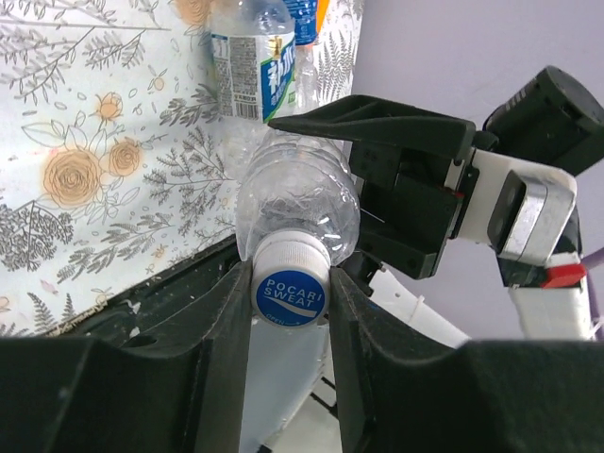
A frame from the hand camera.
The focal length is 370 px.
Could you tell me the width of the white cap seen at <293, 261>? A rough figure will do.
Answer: 0.03 meters, roughly.
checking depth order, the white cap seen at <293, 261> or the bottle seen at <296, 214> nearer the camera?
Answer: That would be the white cap.
